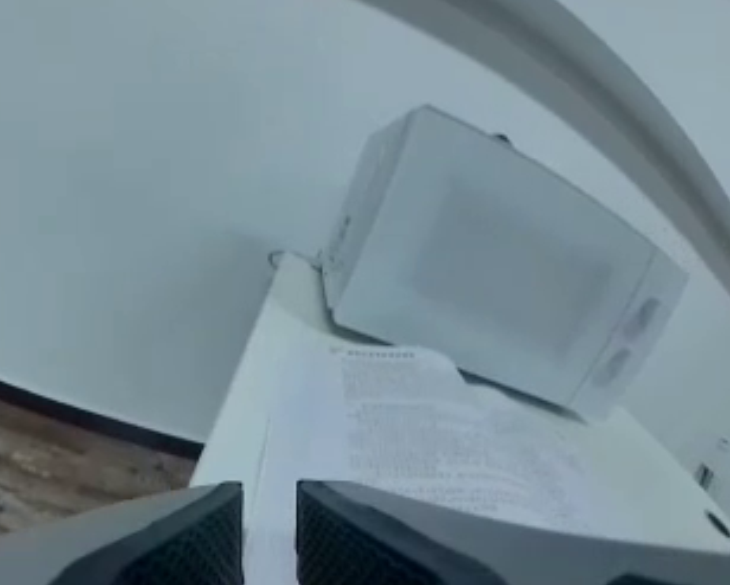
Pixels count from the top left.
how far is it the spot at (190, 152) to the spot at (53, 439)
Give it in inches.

Just about 35.1 in.

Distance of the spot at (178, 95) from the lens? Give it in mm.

637 mm or so.

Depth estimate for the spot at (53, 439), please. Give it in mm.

Depth: 715 mm.

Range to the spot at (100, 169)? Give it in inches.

Maybe 24.9 in.

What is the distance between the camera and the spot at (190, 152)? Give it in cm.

I'd say 68.6 cm.

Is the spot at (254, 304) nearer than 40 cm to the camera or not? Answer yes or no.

no

